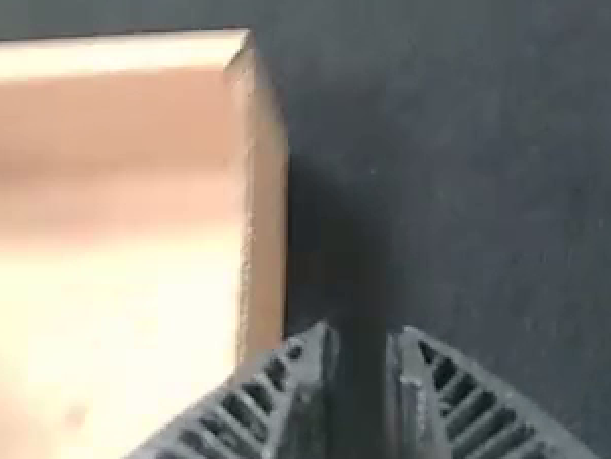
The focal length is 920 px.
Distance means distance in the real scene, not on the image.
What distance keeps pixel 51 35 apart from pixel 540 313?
0.553ft

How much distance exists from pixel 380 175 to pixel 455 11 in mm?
58

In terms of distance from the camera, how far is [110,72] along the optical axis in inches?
8.45

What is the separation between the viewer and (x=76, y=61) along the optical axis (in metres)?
0.22

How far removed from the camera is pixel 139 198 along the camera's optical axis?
0.826ft

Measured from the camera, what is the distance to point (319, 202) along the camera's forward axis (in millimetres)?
248

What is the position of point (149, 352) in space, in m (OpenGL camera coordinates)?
(-0.038, -0.030, -0.235)

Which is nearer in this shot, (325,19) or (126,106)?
(126,106)

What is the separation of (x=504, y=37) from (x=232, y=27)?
0.08 metres

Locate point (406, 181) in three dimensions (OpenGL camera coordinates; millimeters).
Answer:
(27, 13, -246)

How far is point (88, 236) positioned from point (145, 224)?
15mm

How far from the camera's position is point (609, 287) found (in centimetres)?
22.3

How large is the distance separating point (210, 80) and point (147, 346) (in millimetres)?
69

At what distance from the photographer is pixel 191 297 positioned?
23.8cm

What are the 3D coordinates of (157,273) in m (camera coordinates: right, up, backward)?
(-0.038, -0.011, -0.243)

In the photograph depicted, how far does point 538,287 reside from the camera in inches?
8.93

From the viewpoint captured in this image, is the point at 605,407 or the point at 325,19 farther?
the point at 325,19

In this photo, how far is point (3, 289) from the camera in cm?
25.0

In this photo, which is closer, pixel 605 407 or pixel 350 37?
pixel 605 407

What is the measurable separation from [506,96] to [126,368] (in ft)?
0.40

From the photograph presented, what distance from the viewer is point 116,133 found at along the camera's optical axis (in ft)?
0.78
